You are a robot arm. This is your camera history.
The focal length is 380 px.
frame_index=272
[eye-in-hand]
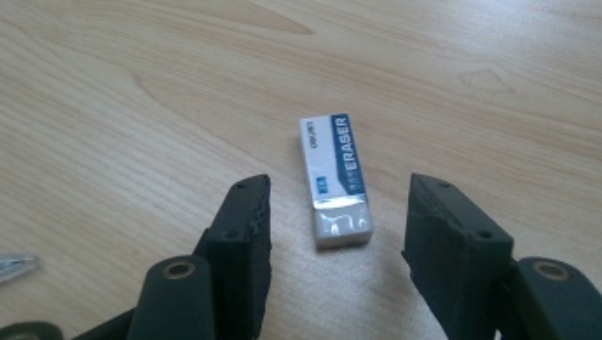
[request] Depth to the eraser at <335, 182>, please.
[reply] 12.0 cm.
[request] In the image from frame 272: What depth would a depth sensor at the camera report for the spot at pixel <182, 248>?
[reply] 12.4 cm.
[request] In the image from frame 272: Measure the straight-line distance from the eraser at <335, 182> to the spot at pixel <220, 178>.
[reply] 4.2 cm.
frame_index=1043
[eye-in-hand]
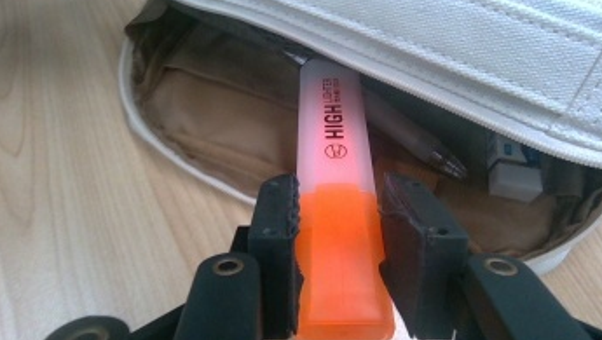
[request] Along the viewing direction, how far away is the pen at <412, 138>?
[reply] 16.2 cm.
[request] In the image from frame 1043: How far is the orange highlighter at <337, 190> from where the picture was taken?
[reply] 8.9 cm.
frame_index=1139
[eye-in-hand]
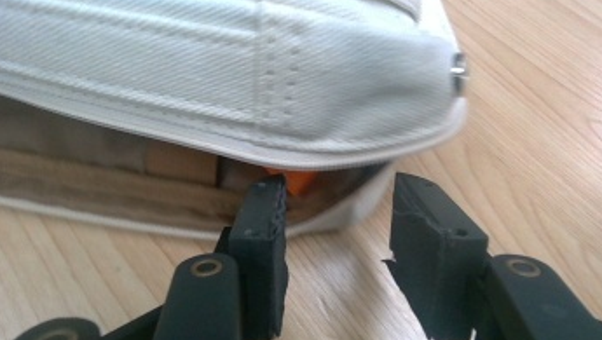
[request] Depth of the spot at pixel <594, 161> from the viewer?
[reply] 14.9 cm.
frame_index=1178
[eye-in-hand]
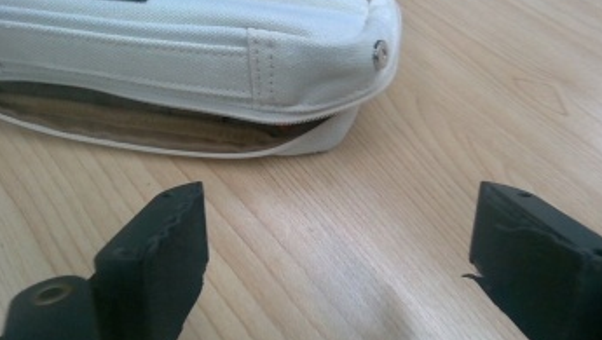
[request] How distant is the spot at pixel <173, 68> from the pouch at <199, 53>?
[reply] 1.4 cm.
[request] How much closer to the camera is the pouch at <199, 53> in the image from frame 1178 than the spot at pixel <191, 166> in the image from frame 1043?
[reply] 2.7 cm.
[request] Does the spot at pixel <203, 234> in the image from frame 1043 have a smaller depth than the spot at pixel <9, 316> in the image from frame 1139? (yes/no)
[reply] No.
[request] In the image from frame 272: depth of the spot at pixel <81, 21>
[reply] 17.1 cm.
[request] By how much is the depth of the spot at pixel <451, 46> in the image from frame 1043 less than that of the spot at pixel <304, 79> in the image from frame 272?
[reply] 4.9 cm.
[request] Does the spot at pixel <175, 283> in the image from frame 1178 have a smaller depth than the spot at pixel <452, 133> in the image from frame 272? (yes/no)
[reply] Yes.
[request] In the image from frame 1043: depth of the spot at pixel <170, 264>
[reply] 15.5 cm.
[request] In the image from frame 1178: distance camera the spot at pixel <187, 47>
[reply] 13.5 cm.
